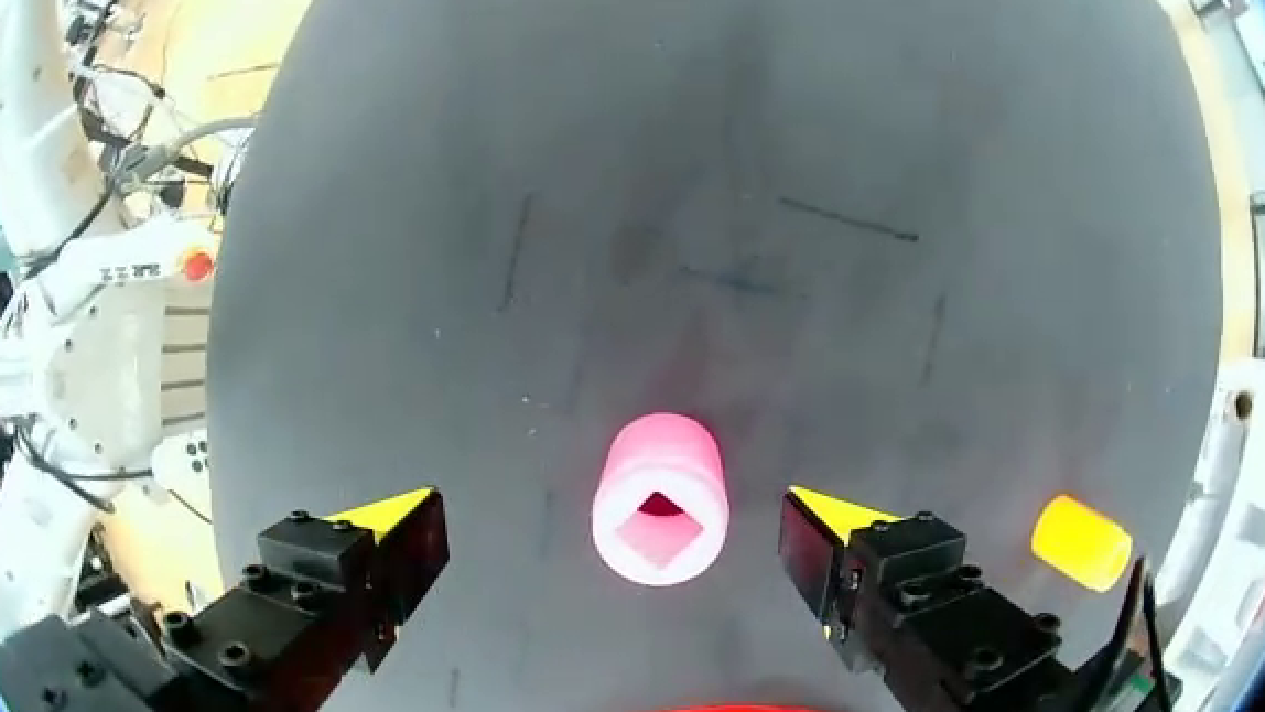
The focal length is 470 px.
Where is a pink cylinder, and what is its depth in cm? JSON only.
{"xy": [682, 468], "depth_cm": 11.3}
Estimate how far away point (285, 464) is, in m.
0.18
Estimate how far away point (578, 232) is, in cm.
15.7
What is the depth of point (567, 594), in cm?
16.4
